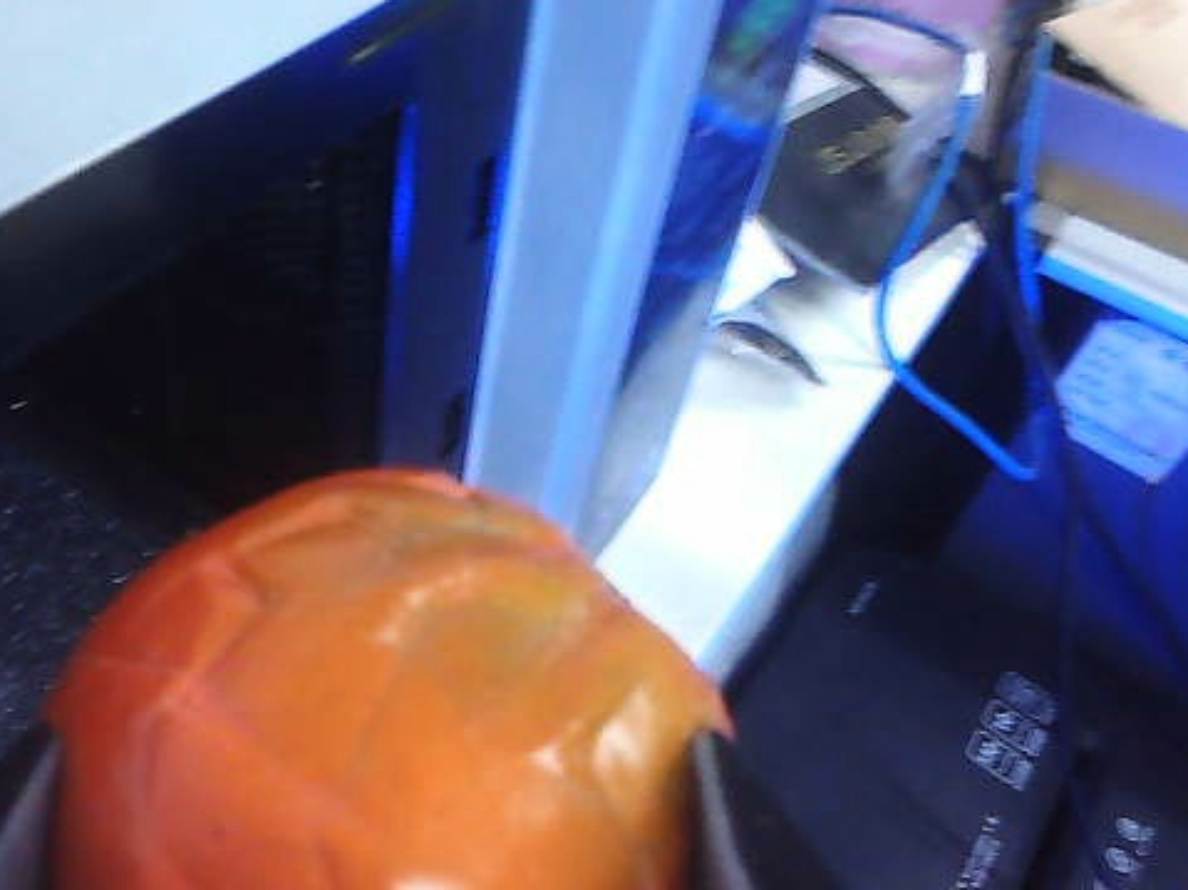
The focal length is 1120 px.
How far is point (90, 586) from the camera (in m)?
0.336
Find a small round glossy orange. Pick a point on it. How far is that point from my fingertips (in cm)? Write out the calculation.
Where the fingertips would meet: at (375, 748), depth: about 9.5 cm
Small round glossy orange: at (378, 692), depth: about 9.4 cm
Ahead = object depth - fingertip depth = 9.4 - 9.5 = -0.1 cm
Right of the fingertips: about 0.0 cm
Down from the fingertips: about -0.5 cm
Straight-line distance = sqrt(ahead^2 + right^2 + down^2) = sqrt((-0.1)^2 + 0.0^2 + (-0.5)^2) = 0.5 cm
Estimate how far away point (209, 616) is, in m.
0.101
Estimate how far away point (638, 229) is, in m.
0.257
